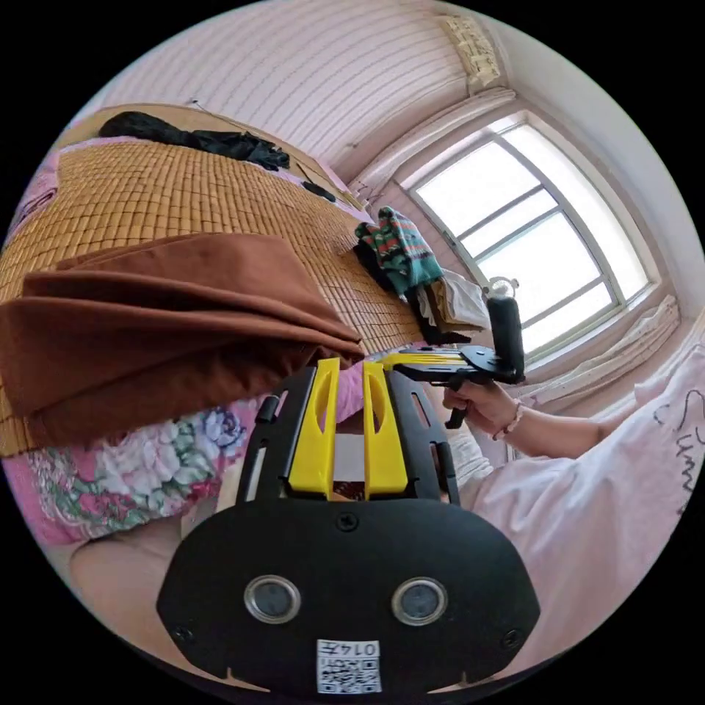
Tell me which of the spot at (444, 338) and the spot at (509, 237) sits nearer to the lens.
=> The spot at (444, 338).
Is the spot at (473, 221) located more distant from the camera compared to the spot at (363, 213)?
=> Yes.
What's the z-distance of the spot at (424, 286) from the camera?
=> 0.85 m.
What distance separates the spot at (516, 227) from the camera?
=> 1.33 m.
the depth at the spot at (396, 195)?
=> 1.71 m.
